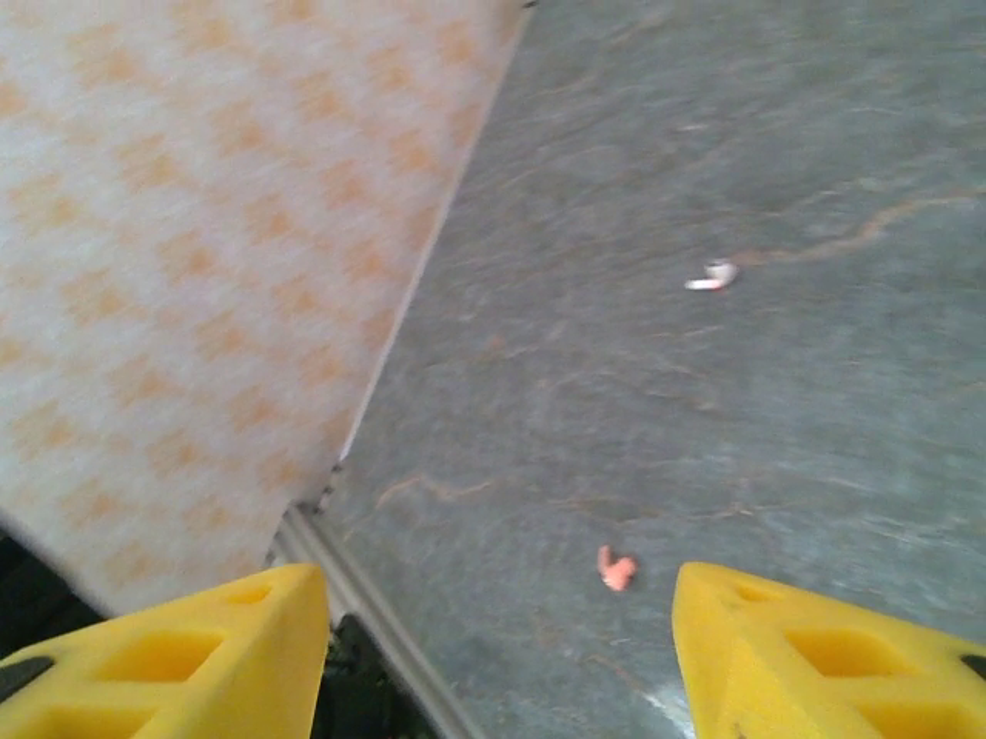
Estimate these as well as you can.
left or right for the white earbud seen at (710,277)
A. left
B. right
B

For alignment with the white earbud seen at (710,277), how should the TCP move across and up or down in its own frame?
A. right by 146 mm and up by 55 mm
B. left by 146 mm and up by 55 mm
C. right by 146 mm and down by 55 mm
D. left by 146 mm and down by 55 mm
C

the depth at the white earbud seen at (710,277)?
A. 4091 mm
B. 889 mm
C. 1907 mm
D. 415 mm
D

